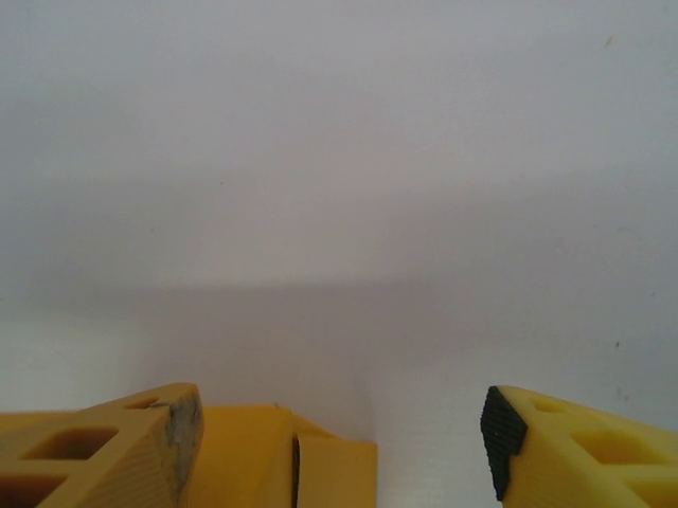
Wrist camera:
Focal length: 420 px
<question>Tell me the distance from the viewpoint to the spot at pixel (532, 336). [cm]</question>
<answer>Approx. 19.8 centimeters.</answer>
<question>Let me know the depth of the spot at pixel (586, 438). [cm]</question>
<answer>Approx. 7.1 centimeters.</answer>
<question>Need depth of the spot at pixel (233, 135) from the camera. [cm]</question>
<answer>Approx. 28.9 centimeters.</answer>
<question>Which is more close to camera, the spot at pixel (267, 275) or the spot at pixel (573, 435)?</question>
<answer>The spot at pixel (573, 435).</answer>
